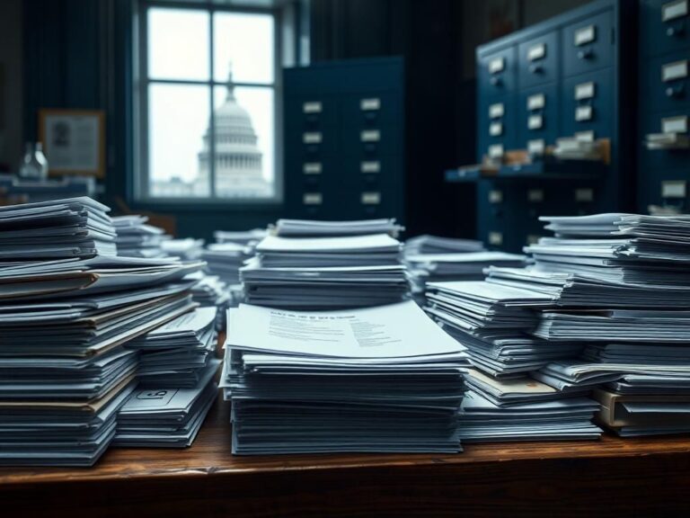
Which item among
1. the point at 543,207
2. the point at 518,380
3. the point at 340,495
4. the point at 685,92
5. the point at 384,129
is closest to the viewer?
the point at 340,495

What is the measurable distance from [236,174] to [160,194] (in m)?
0.64

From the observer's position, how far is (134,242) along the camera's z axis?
1.33 metres

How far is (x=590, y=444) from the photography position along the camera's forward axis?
730mm

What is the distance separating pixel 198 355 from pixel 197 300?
0.48 meters

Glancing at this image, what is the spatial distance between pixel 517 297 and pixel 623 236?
0.16 meters

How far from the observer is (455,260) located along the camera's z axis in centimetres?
136

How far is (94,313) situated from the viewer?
0.69 m

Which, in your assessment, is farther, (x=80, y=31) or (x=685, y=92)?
(x=80, y=31)

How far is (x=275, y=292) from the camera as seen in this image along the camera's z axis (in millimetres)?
966

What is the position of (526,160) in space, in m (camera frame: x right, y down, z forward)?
(0.80, -0.43, 3.04)

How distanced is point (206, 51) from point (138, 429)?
17.4 ft

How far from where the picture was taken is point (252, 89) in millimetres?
5699

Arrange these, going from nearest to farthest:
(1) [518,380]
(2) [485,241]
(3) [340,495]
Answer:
1. (3) [340,495]
2. (1) [518,380]
3. (2) [485,241]

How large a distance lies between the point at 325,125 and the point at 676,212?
2895 mm

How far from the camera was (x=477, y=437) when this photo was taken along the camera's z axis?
730 mm

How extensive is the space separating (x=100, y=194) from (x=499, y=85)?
3.04 metres

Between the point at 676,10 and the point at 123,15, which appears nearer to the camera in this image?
the point at 676,10

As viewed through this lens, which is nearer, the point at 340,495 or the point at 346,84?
the point at 340,495

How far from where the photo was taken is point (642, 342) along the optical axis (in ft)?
2.60

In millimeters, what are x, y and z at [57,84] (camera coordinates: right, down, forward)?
(-2130, -1293, 5113)

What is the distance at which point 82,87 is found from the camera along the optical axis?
5.15 meters

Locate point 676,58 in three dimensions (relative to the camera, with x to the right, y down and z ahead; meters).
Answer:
(1.30, -0.78, 2.71)
